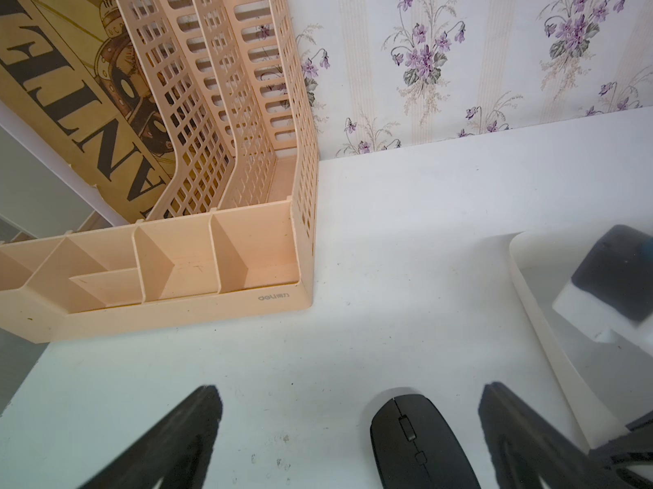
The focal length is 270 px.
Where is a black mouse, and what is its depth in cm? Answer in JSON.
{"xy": [419, 455], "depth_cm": 18.3}
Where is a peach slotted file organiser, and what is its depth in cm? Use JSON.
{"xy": [215, 258], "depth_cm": 26.9}
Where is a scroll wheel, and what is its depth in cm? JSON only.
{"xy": [406, 425], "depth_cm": 19.8}
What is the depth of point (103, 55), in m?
0.297
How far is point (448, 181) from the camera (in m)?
0.408
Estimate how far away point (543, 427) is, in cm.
7.0
